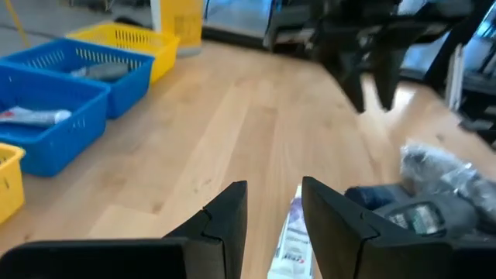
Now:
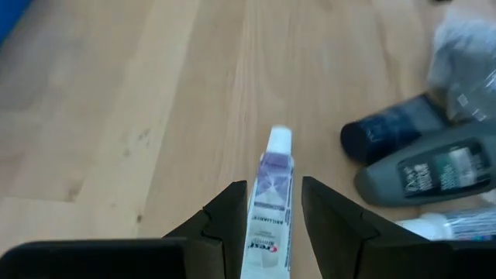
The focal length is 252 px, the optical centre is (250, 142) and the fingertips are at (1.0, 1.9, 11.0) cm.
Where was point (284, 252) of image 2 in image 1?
[309, 264]
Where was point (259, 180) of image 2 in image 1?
[291, 213]
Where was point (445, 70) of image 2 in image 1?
[410, 168]
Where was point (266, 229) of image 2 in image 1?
[296, 246]
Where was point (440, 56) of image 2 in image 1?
[406, 161]
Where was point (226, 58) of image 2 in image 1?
[263, 146]
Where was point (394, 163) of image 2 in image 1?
[382, 213]
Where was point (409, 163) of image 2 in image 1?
[392, 214]
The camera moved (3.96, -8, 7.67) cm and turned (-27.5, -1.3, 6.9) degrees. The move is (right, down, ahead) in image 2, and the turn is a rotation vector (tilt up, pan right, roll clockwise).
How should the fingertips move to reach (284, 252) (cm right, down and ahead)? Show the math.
Match in image 1: (309, 264)
Lens distortion: small
Corrected for the turn = (309, 264) rotated by (27.5, 1.3, -6.9) degrees = (315, 128)
Disparity in y = 128 - 252 = -124 px
Pixels from centre = 128 - 142 = -14 px
Depth = (focal length * move down - pixels from centre * move ahead) / disparity = (252 * (-8) - (-14) * 7.67) / (-124) = (-2016 - (-107.38)) / (-124) = -1908.62 / (-124) = 15.4 cm
Right of the camera = (x - centre x) * depth / focal length = (284 - 250) * 15.4 / 252 = 2.1 cm
Down from the camera = (y - centre y) * depth / focal length = (252 - 142) * 15.4 / 252 = 6.7 cm
From the fingertips = (right, down, depth) - fingertips = (2.1, 6.7, 15.4) - (1.0, 1.9, 11.0) = (1.1, 4.8, 4.4) cm
If I closed now, would that point be between the fingertips? no
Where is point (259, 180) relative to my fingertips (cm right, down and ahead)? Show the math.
Match in image 1: (291, 213)
Lens distortion: small
Corrected for the turn = (291, 213) rotated by (27.5, 1.3, -6.9) degrees = (297, 84)
Disparity in y = 84 - 180 = -96 px
Pixels from centre = 84 - 142 = -58 px
Depth = (focal length * move down - pixels from centre * move ahead) / disparity = (252 * (-8) - (-58) * 7.67) / (-96) = (-2016 - (-444.86)) / (-96) = -1571.14 / (-96) = 16.4 cm
Right of the camera = (x - centre x) * depth / focal length = (259 - 250) * 16.4 / 252 = 0.6 cm
Down from the camera = (y - centre y) * depth / focal length = (180 - 142) * 16.4 / 252 = 2.5 cm
From the fingertips = (right, down, depth) - fingertips = (0.6, 2.5, 16.4) - (1.0, 1.9, 11.0) = (-0.4, 0.6, 5.4) cm
If I closed now, would that point be between the fingertips? no
